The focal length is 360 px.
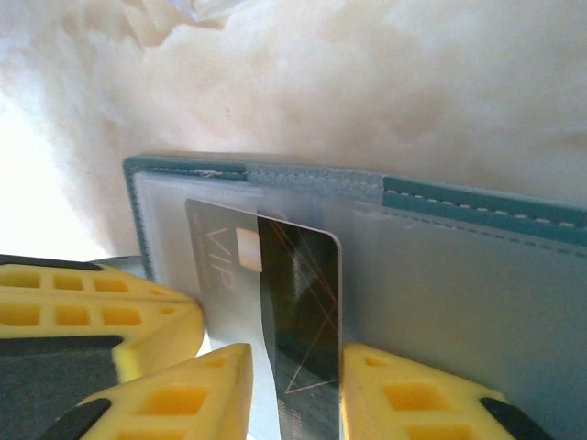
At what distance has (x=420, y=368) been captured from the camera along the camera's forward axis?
7.4 centimetres

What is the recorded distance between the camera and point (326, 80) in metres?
0.081

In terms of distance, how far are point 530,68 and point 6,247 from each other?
319 mm

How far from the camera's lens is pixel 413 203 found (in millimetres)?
77

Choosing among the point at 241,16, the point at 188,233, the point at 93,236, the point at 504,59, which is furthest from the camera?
the point at 93,236

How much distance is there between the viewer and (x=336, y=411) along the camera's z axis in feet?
0.303

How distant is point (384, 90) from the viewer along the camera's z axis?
0.075 m

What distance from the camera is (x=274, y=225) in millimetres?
90

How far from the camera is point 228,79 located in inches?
3.79

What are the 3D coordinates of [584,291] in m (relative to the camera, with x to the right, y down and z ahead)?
(0.051, 0.012, 0.062)

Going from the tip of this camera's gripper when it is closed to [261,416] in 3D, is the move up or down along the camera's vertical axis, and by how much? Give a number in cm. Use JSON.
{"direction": "down", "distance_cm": 2.8}

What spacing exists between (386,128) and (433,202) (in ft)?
0.061

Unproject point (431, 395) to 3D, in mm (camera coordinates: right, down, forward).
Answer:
(27, 33, 69)

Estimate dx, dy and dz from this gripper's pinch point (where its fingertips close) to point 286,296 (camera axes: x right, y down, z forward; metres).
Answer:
(-0.002, -0.016, 0.001)

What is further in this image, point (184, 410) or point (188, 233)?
point (188, 233)

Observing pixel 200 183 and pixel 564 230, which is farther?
pixel 200 183

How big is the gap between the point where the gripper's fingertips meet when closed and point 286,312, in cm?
1.2

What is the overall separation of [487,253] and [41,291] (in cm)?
11.2

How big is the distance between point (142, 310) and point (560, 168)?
108mm

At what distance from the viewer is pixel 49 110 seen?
0.516ft

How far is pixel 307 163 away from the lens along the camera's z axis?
0.299ft

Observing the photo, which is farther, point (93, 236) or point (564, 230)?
point (93, 236)

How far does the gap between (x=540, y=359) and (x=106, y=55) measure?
0.150m

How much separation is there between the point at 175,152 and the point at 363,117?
67mm

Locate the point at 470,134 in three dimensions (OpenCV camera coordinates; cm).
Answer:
(3.4, -1.7, 6.9)

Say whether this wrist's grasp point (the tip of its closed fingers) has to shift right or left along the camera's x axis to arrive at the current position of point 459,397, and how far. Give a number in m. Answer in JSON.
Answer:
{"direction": "right", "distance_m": 0.029}

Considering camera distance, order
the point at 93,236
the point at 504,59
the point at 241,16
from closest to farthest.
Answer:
the point at 504,59
the point at 241,16
the point at 93,236
